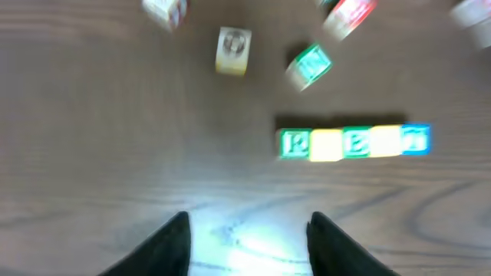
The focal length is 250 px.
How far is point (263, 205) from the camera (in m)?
0.267
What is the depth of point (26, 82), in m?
0.252
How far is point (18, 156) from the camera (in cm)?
25.1
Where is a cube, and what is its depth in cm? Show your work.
Pixel: (234, 38)
Edges: (229, 74), (236, 28)
Apparent size = √((236 − 229)² + (74 − 28)²) = 47 px
Physical size ≈ 4.6 cm
Depth = focal length × physical size / apparent size = 250 × 4.6 / 47 = 24.5 cm
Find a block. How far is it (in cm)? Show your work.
Pixel: (326, 138)
Edges: (326, 129), (326, 161)
Apparent size = 161 − 129 = 32 px
Physical size ≈ 3.1 cm
Depth = focal length × physical size / apparent size = 250 × 3.1 / 32 = 24.2 cm
